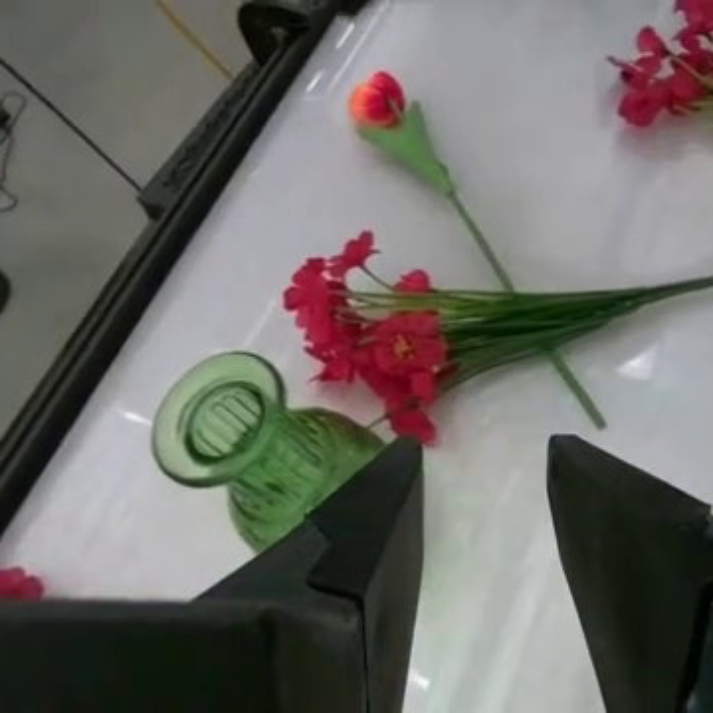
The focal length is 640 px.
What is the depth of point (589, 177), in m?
0.40
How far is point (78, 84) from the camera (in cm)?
249.3
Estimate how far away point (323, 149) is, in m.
0.48
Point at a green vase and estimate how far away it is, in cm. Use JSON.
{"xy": [274, 452], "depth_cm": 22.2}
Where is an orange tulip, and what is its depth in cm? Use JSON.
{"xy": [375, 105], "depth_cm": 45.7}
